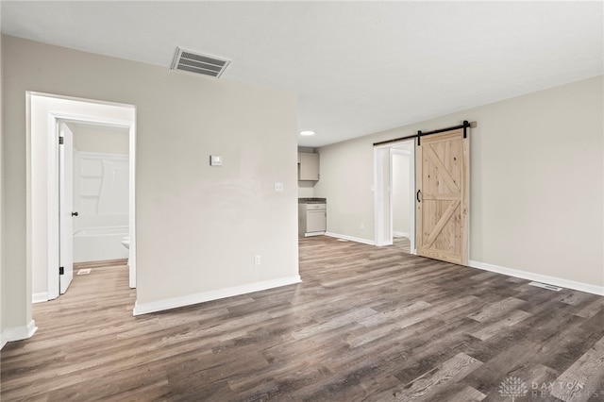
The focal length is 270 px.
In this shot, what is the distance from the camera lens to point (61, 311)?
276 centimetres

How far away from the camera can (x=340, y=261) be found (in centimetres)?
477

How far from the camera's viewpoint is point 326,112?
4.51 m

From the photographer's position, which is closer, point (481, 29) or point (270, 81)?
point (481, 29)

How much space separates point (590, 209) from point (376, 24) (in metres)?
3.35

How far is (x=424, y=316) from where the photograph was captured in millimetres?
2625

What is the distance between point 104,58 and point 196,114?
2.99ft

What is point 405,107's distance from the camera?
423 centimetres

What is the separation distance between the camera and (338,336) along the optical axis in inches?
89.9

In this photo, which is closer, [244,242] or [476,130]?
[244,242]

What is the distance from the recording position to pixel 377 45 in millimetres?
2424

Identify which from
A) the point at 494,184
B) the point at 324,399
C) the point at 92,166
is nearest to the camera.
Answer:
the point at 324,399

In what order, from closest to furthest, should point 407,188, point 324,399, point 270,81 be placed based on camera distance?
point 324,399 → point 270,81 → point 407,188

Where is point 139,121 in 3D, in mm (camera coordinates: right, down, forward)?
(-1612, -789, 2707)

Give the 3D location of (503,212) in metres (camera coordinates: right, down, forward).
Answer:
(2.91, 0.17, 3.95)

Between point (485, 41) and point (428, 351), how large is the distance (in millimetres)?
2597

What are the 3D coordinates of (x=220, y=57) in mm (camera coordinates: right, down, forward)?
(-781, -1377, 2617)

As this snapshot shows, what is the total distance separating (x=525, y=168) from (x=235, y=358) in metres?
4.23

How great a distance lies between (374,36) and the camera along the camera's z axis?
2271 millimetres

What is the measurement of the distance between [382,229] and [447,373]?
450 centimetres

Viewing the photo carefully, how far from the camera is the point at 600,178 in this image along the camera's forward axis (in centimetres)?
312

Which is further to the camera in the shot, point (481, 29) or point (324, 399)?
point (481, 29)

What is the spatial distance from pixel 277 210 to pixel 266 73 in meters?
1.62
